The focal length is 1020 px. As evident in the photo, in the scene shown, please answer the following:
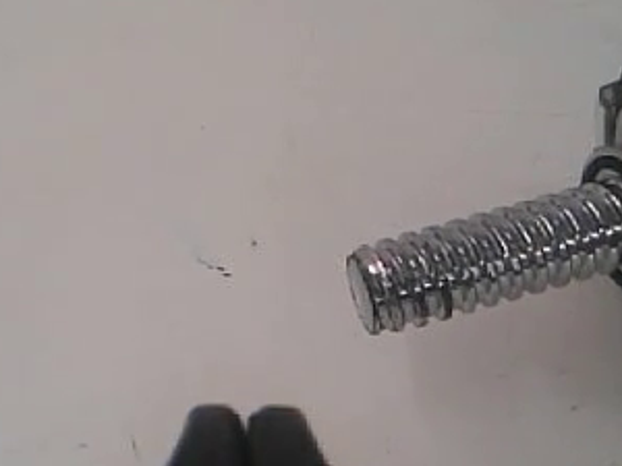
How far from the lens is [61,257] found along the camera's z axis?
336mm

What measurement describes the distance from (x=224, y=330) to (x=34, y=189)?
0.10 m

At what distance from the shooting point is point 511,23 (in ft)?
1.38

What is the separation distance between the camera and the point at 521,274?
0.26 metres

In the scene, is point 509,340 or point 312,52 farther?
point 312,52

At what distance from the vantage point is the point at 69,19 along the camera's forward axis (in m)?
0.45

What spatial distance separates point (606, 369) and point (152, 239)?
0.482ft

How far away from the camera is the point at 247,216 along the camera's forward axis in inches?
13.60

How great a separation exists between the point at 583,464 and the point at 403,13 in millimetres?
224

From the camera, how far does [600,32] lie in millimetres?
412

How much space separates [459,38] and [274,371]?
0.18 metres

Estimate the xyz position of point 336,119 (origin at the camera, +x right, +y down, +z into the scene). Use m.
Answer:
(0.010, -0.043, 0.383)

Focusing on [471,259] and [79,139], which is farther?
[79,139]

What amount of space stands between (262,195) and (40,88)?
0.392 ft

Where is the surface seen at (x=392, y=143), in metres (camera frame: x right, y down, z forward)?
(0.029, -0.032, 0.370)

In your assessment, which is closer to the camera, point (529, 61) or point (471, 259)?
point (471, 259)

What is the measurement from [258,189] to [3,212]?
0.09m

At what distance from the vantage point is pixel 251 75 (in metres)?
0.41

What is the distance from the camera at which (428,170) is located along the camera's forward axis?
0.36 m

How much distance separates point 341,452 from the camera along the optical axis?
10.80 inches

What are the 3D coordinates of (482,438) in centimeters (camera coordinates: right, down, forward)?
(4.5, 5.4, 27.7)
